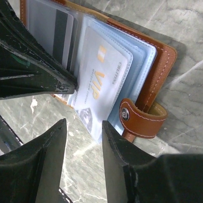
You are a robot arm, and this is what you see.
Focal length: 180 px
The left/right displacement of the VIP card @ 98,82 relative to the tool tip is 1.2 centimetres to the right.
The VIP card @ 98,82 lies ahead of the gripper tips, along the gripper axis, by 2.9 centimetres.
